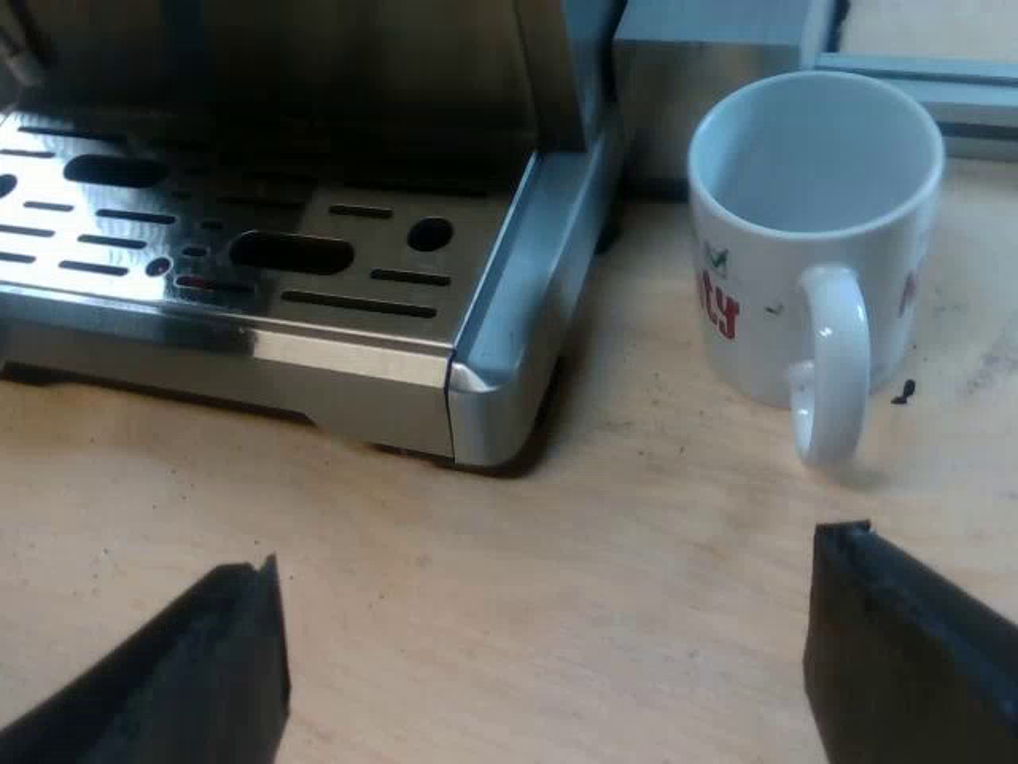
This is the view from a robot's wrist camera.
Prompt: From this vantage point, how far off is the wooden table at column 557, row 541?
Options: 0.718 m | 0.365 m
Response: 0.365 m

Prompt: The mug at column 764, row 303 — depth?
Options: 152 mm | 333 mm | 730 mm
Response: 333 mm

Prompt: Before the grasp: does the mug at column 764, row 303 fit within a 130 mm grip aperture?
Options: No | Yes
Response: Yes

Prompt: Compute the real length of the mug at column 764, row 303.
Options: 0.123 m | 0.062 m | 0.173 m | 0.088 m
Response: 0.123 m

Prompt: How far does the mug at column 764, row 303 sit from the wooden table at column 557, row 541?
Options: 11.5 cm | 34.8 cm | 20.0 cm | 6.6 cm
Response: 11.5 cm

